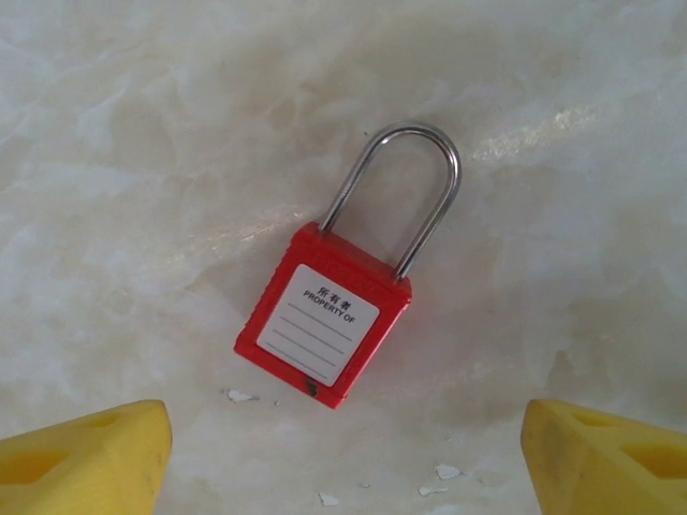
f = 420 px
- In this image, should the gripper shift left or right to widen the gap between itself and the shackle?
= left
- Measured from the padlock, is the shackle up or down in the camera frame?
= up
